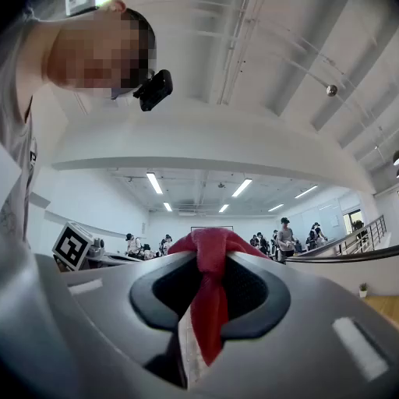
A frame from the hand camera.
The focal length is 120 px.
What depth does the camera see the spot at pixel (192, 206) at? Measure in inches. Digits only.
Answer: 234.1
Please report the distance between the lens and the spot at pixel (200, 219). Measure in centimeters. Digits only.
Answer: 608.1
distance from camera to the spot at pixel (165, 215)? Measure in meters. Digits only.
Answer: 6.097
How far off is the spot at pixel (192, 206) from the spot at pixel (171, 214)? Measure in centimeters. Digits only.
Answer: 121.9
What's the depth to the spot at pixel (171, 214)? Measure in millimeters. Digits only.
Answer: 6166
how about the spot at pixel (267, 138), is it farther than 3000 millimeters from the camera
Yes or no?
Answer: No
